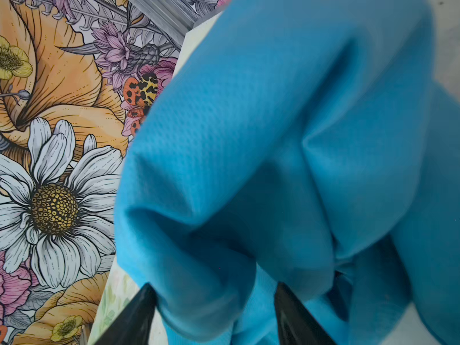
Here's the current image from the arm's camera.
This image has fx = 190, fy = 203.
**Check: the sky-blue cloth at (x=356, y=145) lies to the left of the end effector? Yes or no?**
no

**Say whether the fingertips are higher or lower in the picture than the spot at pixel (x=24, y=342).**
higher

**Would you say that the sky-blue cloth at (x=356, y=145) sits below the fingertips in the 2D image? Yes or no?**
no

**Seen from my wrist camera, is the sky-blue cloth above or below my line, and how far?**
7.0 centimetres up

